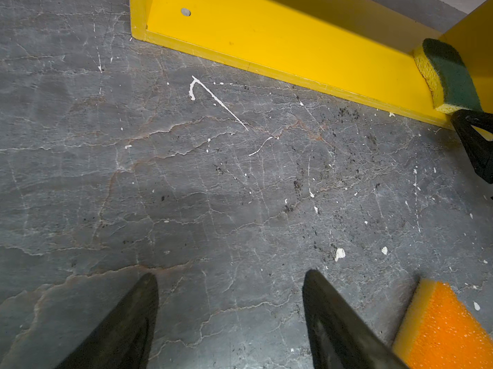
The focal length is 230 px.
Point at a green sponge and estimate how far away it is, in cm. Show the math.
Pixel: (441, 67)
Endpoints: (430, 38), (459, 109)
Size in pixels = √((459 − 430)² + (109 − 38)²) = 77 px
True size ≈ 11.2 cm
Depth = focal length × true size / size in pixels = 230 × 11.2 / 77 = 33.5 cm
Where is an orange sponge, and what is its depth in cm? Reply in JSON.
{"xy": [444, 343], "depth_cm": 17.5}
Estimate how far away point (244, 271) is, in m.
0.167
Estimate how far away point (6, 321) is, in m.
0.120
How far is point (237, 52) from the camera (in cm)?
23.1
